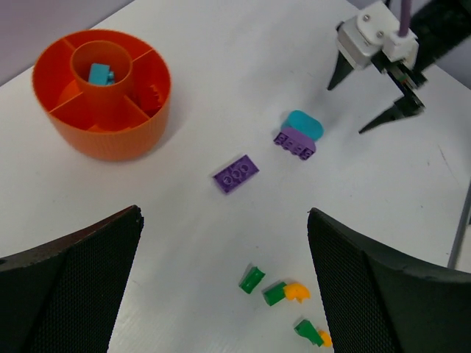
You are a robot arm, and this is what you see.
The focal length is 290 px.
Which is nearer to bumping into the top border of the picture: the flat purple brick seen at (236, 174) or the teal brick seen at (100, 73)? the teal brick
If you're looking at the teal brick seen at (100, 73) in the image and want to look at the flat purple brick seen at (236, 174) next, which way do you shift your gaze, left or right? right
